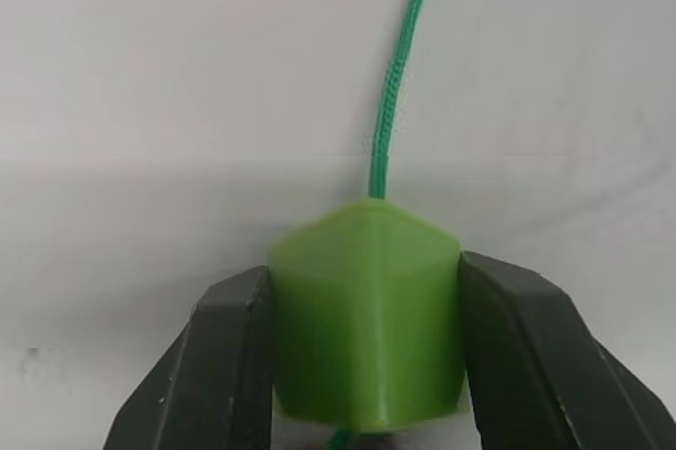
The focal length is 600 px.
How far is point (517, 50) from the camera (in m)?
0.11
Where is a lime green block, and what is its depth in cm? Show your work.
Pixel: (367, 276)
Opposite edges: (363, 200), (369, 431)
Size in the image = sqrt((369 - 363)^2 + (431 - 200)^2) = 231 px
True size: about 3.4 cm
Depth = focal length * true size / size in the image = 600 * 3.4 / 231 = 8.8 cm
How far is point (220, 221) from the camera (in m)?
0.11
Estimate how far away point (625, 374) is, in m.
0.07
